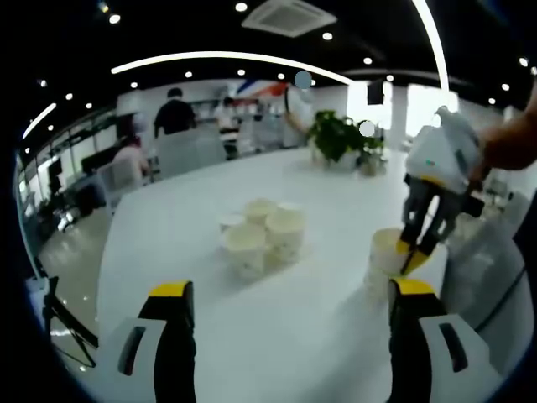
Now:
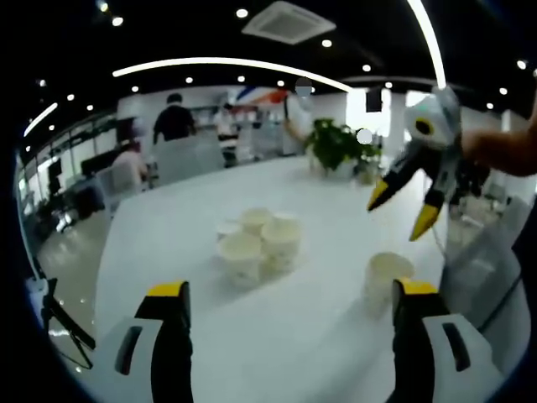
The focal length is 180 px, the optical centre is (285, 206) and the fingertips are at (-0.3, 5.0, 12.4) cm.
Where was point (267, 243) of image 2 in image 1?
[271, 233]
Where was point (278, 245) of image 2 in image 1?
[283, 235]
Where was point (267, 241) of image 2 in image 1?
[271, 231]
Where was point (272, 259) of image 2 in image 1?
[276, 249]
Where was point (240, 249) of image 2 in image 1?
[245, 240]
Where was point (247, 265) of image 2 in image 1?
[252, 256]
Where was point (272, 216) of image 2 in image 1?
[275, 206]
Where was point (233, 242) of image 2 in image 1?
[237, 233]
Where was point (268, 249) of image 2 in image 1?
[272, 239]
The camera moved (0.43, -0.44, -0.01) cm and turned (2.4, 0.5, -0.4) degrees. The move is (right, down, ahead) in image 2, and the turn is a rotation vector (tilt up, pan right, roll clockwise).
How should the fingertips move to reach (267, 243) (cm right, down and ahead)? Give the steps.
Same point in image 1: (271, 233)
Lens distortion: small
With the camera's turn undone = (271, 233) rotated by (-2.4, -0.5, 0.4) degrees = (269, 241)
Parallax in x = 269 - 267 = 2 px, too small to triangulate
Depth ≈ 29.6 cm
Right of the camera ≈ -3.1 cm
Down from the camera ≈ 6.3 cm
From the fingertips = (right, down, depth) - fingertips = (-3.1, 6.3, 29.6) - (-0.3, 5.0, 12.4) = (-2.8, 1.3, 17.2) cm
Between the fingers? no
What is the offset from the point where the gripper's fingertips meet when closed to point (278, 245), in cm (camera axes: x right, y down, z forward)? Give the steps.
Same point in image 1: (283, 235)
Lens distortion: small
With the camera's turn undone = (283, 235) rotated by (-2.4, -0.5, 0.4) degrees = (281, 243)
Parallax in x = 281 - 278 = 3 px, too small to triangulate
Depth ≈ 29.3 cm
Right of the camera ≈ -1.1 cm
Down from the camera ≈ 6.5 cm
From the fingertips = (right, down, depth) - fingertips = (-1.1, 6.5, 29.3) - (-0.3, 5.0, 12.4) = (-0.8, 1.5, 16.9) cm
Between the fingers? no
